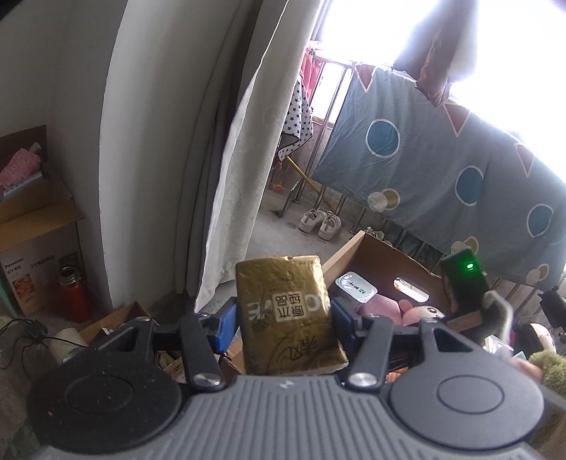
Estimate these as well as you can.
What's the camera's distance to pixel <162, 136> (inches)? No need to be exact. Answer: 21
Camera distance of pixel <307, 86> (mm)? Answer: 1500
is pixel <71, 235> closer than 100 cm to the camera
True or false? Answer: true
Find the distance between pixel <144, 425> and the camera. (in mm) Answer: 40
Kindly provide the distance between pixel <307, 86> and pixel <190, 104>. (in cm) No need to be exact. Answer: 125
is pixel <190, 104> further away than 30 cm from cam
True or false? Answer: true
